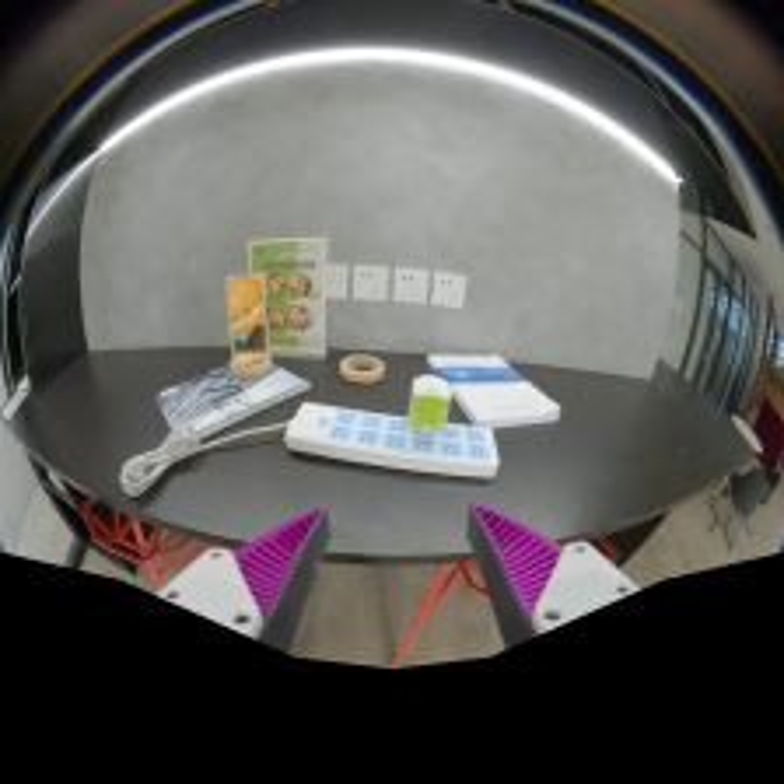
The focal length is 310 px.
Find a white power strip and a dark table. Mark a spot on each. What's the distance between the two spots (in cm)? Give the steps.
White power strip: at (369, 439), depth: about 45.4 cm
Dark table: at (141, 393), depth: about 55.0 cm
Offset in the image plane: about 57.6 cm
Depth offset = 55.0 - 45.4 = 9.6 cm
Total distance = sqrt(offset in the image plane^2 + depth offset^2) = sqrt(57.6^2 + 9.6^2) = 58.4 cm
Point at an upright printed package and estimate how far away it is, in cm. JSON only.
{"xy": [253, 323], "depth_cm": 60.6}
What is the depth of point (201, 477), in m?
0.379
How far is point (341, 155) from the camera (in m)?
0.587
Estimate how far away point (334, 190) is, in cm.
63.5
